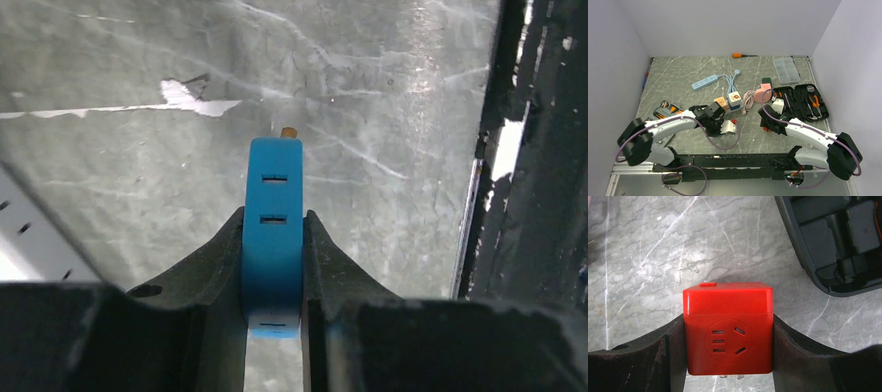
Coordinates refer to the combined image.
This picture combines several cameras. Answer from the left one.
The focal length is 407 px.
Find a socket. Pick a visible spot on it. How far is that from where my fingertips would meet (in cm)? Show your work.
Where the fingertips would meet: pixel (279, 216), depth ≈ 14.9 cm
Socket: pixel (273, 188), depth ≈ 11.5 cm
Forward = object depth - fingertip depth = 11.5 - 14.9 = -3.4 cm
Right of the fingertips ≈ 0.0 cm
Down from the fingertips ≈ -1.2 cm
Straight-line distance = √(forward² + right² + down²) = √((-3.4)² + 0.0² + (-1.2)²) = 3.6 cm
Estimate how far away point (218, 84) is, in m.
0.165
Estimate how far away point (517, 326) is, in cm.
3.2
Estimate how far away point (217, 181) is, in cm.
18.6
